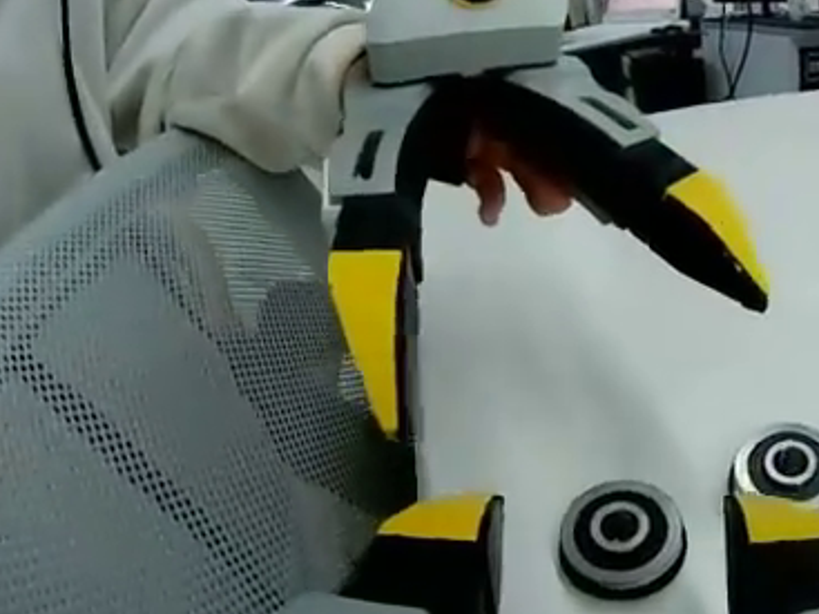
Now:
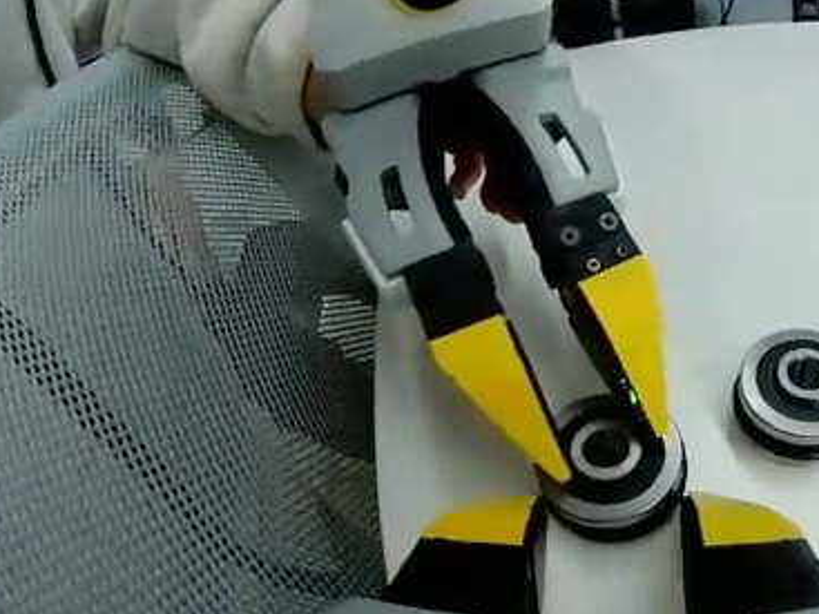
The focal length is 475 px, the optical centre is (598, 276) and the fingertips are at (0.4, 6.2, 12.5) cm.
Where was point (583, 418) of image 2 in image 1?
[601, 500]
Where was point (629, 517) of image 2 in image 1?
[641, 580]
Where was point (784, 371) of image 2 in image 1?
[771, 461]
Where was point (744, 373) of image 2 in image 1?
[737, 464]
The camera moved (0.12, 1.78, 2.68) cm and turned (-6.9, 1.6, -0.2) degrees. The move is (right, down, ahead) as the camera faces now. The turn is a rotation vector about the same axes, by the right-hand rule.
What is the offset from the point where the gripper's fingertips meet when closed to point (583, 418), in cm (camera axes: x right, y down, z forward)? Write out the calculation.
In image 1: (601, 500)
Lens distortion: too large to triangulate
Depth: about 13.1 cm
Right of the camera = (x - centre x) * depth / focal length = (583 - 598) * 13.1 / 475 = -0.4 cm
Down from the camera = (y - centre y) * depth / focal length = (418 - 276) * 13.1 / 475 = 3.9 cm
From the fingertips = (right, down, depth) - fingertips = (-0.4, 3.9, 13.1) - (0.4, 6.2, 12.5) = (-0.8, -2.3, 0.6) cm
Would the fingertips close on that exact spot? no
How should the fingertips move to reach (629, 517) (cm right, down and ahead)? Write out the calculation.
In image 1: (641, 580)
Lens distortion: too large to triangulate
Depth: about 10.9 cm
Right of the camera: about 0.8 cm
Down from the camera: about 6.1 cm
From the fingertips = (right, down, depth) - fingertips = (0.8, 6.1, 10.9) - (0.4, 6.2, 12.5) = (0.4, -0.1, -1.6) cm
Would the fingertips close on that exact spot? yes
